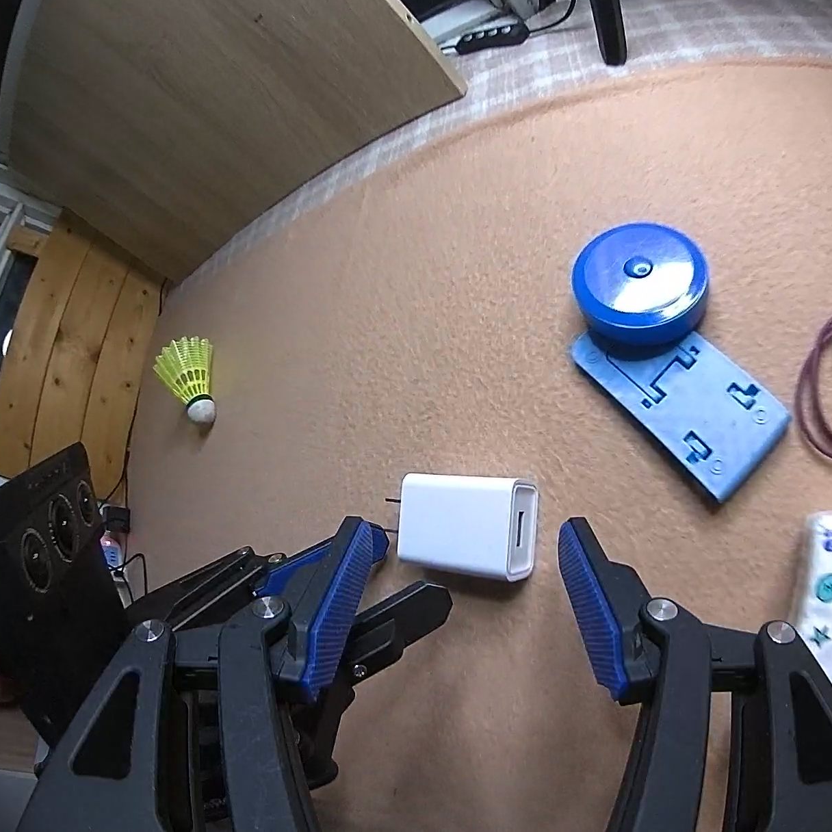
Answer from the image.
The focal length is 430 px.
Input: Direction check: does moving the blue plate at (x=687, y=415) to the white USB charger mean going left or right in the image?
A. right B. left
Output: B.
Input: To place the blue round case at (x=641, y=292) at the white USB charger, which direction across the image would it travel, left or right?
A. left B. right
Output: A.
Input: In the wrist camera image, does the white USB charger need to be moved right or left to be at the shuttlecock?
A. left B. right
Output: A.
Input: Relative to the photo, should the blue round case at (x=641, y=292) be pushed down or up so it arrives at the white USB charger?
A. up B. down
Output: B.
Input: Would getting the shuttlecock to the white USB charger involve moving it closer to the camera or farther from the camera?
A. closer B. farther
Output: A.
